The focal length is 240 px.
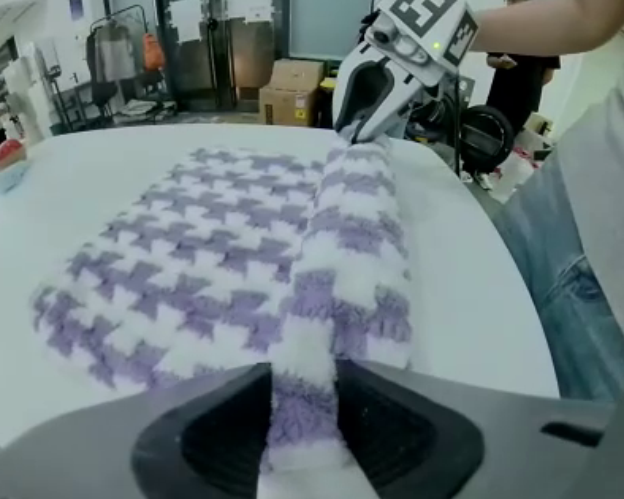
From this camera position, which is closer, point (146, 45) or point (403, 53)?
point (403, 53)

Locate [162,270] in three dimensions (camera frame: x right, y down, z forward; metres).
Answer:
(-0.112, 0.016, 0.161)

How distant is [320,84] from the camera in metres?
2.350

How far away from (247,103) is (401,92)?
145.13 inches

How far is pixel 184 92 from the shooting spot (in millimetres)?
3010

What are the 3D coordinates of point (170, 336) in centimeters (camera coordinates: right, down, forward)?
(-9.0, 5.7, 13.5)

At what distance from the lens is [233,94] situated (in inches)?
121.92

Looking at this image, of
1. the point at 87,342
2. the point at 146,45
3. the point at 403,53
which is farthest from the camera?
the point at 146,45

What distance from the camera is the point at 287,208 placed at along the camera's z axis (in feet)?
0.835

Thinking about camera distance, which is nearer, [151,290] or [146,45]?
[151,290]

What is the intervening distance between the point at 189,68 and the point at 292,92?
6.485 ft

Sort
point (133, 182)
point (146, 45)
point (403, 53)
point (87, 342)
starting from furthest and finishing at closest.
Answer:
point (146, 45)
point (133, 182)
point (403, 53)
point (87, 342)

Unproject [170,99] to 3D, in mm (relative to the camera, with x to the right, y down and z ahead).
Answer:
(-2145, -2299, 2952)

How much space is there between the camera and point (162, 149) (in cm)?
36.2

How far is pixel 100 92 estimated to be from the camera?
230.1 cm

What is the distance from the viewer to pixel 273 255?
0.194 meters

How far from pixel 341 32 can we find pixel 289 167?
343.3 centimetres

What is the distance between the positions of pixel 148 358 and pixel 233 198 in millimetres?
187

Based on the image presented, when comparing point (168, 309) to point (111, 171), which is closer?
point (168, 309)

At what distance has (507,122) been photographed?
1.451 metres

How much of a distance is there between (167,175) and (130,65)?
3.964m

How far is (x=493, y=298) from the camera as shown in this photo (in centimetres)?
19.3

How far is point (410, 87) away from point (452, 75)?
2.03 inches
